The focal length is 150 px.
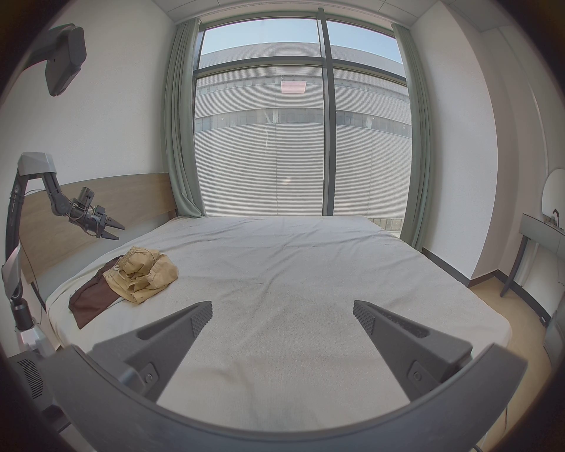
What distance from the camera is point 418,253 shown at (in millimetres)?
677

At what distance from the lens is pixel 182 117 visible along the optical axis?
43.63 inches

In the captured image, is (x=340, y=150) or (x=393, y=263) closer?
(x=393, y=263)

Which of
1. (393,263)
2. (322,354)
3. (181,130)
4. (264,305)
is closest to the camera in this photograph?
(322,354)

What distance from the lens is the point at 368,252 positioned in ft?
2.393

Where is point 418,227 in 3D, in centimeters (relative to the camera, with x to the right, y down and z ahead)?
(144.7, 1.9, 128.6)

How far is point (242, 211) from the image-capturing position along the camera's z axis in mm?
1609

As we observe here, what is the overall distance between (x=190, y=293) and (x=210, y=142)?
1.524 meters

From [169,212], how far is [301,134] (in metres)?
1.574

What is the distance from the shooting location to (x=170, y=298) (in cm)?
42.1

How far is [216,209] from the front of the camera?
1.600 m

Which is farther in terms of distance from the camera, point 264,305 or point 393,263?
point 393,263

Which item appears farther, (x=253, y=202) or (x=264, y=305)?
(x=253, y=202)

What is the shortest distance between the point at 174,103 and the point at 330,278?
6.322 feet

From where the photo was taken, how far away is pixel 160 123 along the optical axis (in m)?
1.115

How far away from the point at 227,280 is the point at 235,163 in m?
1.293

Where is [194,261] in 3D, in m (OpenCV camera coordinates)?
(-0.413, 0.167, 0.651)

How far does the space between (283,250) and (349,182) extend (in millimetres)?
1072

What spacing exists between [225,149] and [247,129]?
302mm

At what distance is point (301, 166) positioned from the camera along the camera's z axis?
147.1cm

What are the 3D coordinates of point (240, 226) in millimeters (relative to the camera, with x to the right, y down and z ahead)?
(-323, 2, 1157)

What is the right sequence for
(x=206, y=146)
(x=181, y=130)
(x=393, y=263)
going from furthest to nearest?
(x=206, y=146), (x=181, y=130), (x=393, y=263)

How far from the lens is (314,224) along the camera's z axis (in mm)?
1169
